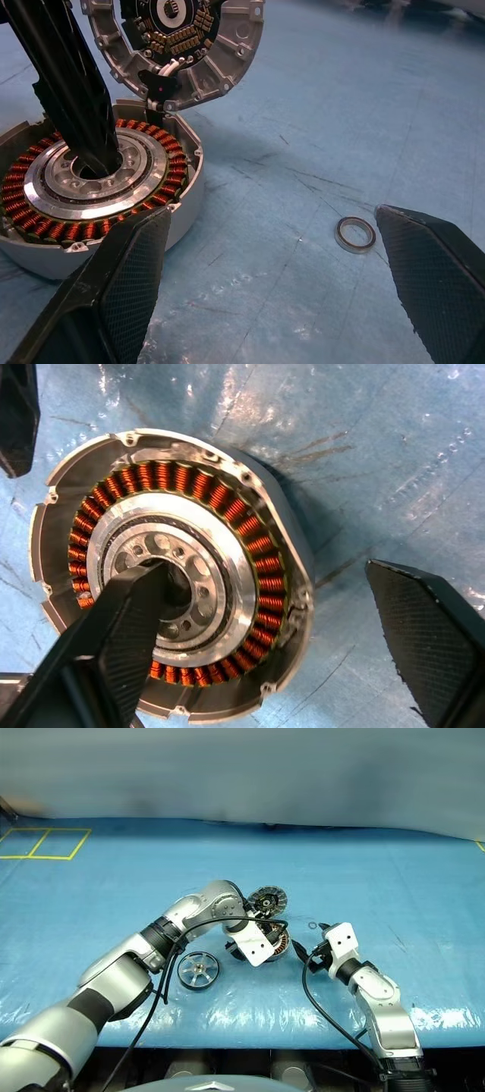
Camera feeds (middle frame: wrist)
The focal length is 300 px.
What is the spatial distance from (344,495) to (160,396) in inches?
2.95

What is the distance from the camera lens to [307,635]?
0.086 metres

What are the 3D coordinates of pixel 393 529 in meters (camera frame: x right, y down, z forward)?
(0.049, -0.006, 0.097)

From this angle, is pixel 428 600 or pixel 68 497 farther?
pixel 68 497

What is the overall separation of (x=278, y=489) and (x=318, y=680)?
7.8cm

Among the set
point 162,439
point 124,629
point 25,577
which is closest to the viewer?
point 124,629

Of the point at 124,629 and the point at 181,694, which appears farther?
the point at 181,694

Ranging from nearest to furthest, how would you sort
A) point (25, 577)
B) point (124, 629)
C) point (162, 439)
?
point (124, 629) → point (162, 439) → point (25, 577)

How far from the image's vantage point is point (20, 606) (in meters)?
0.164

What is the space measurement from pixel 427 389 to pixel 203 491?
0.231ft

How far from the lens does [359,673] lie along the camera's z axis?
0.113 metres

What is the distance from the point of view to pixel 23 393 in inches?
3.23

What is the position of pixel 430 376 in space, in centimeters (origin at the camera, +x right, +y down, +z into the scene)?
(5.3, -4.8, 8.3)

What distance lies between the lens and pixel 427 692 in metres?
0.071

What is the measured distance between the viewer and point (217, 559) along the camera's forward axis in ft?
0.295

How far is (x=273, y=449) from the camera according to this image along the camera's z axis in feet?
0.332

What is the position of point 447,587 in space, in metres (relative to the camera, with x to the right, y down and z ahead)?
(0.049, 0.010, 0.071)

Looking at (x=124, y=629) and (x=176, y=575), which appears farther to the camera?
(x=176, y=575)

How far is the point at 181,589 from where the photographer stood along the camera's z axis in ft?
0.328

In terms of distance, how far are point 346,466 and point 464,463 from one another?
0.033m

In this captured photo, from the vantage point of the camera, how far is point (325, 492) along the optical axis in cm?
10.0

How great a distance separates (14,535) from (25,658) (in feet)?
0.252

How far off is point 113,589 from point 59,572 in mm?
41
